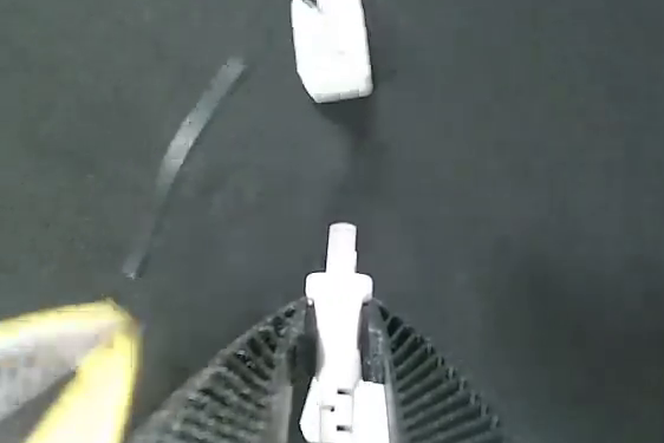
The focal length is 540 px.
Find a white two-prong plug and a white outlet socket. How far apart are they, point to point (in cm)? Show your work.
White two-prong plug: pixel (337, 349), depth ≈ 12.2 cm
White outlet socket: pixel (332, 47), depth ≈ 22.8 cm
Offset in the image plane ≈ 10.8 cm
Depth offset = 22.8 − 12.2 = 10.6 cm
Straight-line distance = √(offset in the image plane² + depth offset²) = √(10.8² + 10.6²) = 15.1 cm
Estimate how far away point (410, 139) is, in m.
0.242
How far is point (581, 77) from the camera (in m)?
0.240
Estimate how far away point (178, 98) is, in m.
0.252
